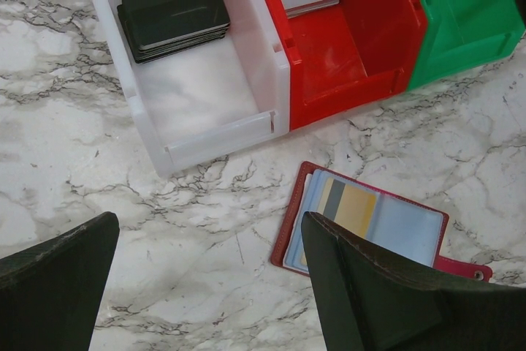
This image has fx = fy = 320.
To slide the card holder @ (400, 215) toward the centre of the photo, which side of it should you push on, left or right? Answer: right
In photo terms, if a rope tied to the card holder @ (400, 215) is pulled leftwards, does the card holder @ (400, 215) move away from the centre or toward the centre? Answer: toward the centre
